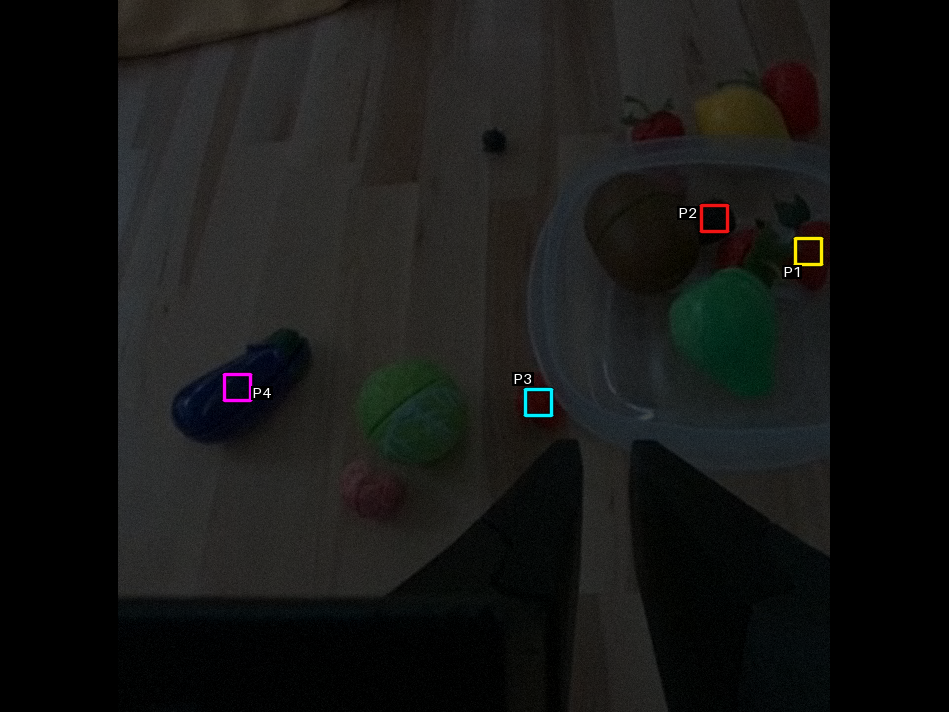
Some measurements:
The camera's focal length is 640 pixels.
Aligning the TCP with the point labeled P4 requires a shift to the left.
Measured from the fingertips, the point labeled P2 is 26.7 centimeters away.
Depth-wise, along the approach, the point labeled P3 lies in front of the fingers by 19.1 centimeters.
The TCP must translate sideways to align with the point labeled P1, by 12.0 centimeters right.
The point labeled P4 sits 31.4 centimeters from the camera.
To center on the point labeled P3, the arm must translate left.
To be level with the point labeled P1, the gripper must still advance 23.7 centimeters.
